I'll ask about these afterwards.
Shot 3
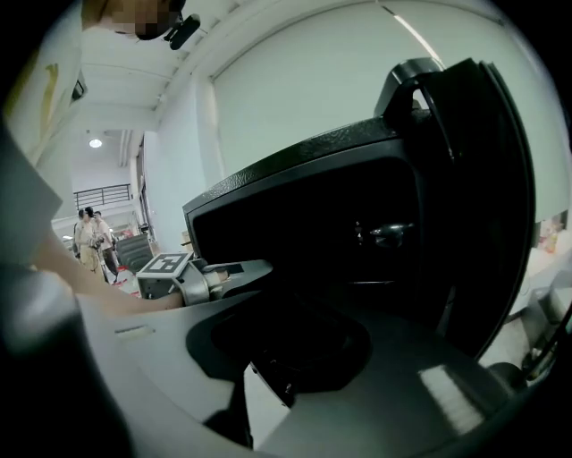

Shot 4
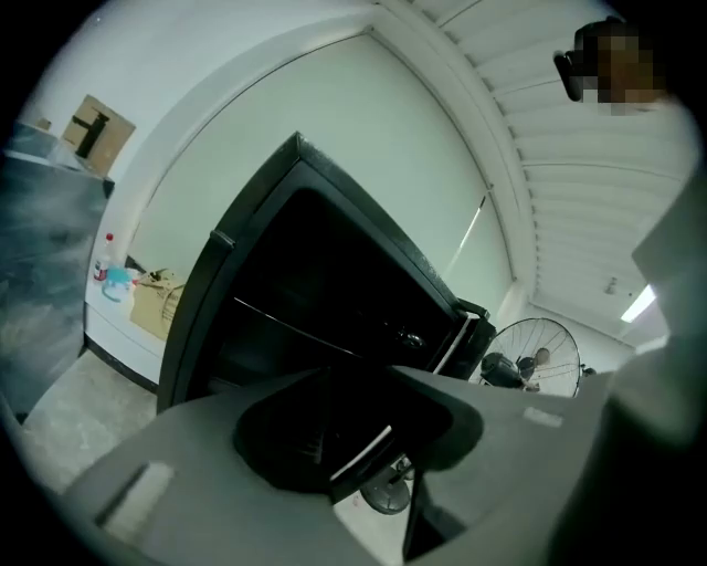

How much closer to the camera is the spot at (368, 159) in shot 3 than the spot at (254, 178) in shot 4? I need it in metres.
0.027
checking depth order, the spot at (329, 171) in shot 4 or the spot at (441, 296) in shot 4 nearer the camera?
spot at (329, 171) in shot 4
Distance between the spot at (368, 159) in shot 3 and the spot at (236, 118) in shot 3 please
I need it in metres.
1.181
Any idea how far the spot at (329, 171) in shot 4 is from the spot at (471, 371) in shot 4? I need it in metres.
0.351
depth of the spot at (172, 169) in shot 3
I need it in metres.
1.115
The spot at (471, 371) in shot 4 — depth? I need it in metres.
0.234
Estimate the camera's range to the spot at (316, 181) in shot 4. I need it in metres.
0.124
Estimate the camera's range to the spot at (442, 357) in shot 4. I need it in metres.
0.264
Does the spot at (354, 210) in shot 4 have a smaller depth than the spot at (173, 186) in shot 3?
Yes.
